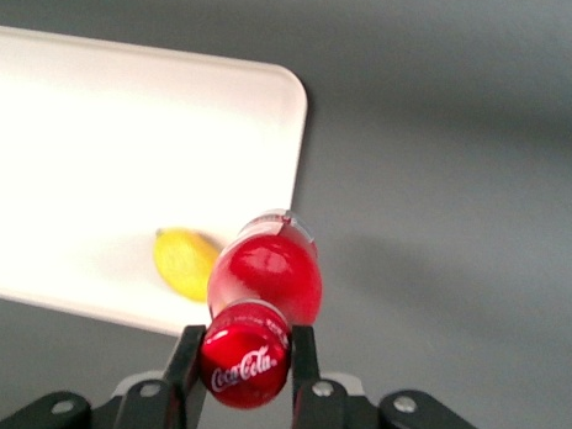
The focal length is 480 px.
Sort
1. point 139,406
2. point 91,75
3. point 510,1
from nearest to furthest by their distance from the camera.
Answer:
point 139,406 < point 510,1 < point 91,75

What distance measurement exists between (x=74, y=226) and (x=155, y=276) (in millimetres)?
97

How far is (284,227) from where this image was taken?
0.704 ft

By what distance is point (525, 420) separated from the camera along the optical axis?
1.490 ft

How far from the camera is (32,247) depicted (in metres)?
0.47

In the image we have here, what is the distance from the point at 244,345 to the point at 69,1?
0.45m

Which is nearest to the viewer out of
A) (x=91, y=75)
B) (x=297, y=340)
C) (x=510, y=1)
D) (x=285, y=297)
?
(x=297, y=340)

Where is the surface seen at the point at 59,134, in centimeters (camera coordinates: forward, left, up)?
(46.0, 22.5, 7.9)

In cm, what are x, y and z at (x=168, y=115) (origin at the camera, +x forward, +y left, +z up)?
(45.1, 11.4, 9.6)

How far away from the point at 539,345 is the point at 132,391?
43.8cm

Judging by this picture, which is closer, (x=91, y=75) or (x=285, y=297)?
(x=285, y=297)

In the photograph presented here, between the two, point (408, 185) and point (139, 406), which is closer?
point (139, 406)

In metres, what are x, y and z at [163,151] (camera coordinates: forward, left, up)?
(0.454, 0.119, 0.062)

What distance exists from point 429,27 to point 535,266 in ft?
0.79

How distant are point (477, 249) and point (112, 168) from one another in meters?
0.35

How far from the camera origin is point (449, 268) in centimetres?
44.7

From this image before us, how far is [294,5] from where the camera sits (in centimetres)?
43.5

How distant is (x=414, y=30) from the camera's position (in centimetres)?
43.0

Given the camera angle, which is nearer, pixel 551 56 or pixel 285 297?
pixel 285 297

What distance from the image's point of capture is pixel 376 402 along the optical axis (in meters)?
0.46

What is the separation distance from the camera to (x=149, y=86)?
0.45 meters

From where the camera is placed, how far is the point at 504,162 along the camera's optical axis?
0.43 m

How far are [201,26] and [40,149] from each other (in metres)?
0.20
